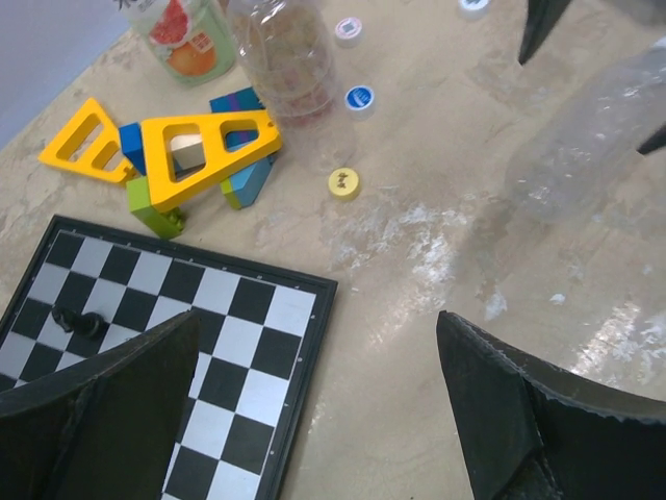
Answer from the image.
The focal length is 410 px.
**Moving the bottle at <560, 172> away from the photo's centre by pushing: which side is the pusher on, left or right?
A) left
B) right**
A) left

**To check whether a tray fits between them, you run a ruler from the bottle at <560, 172> toward the white cap at <350, 28>. Which way in the picture does it point, right or left?
A) right
B) left**
B) left

**Which of the yellow cap at <343, 181> or the white cap at <350, 28> survives longer if the picture is cropped upward from its bottom?
A) the yellow cap
B) the white cap**
B) the white cap

**When handing tools across in bottom-to-top image order, which of the yellow cap at <343, 181> or the white cap at <350, 28> passes over last?
A) the white cap
B) the yellow cap**
A) the white cap

